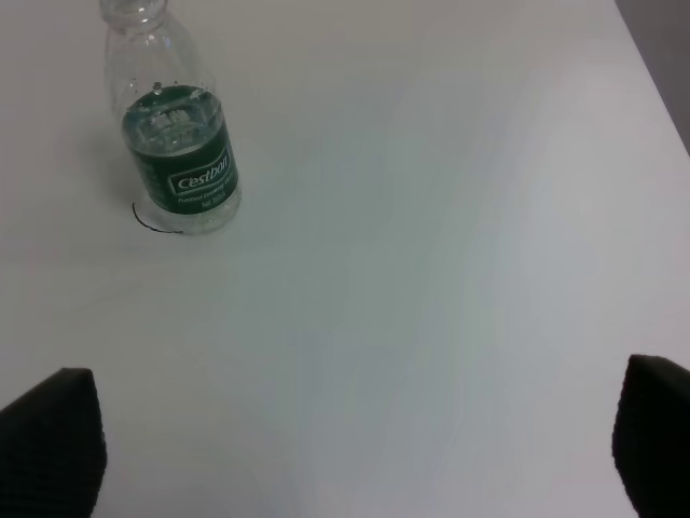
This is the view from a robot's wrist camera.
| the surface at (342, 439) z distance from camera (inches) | 13.9 |
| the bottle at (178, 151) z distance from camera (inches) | 14.8 |
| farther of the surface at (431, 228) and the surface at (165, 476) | surface at (431, 228) |
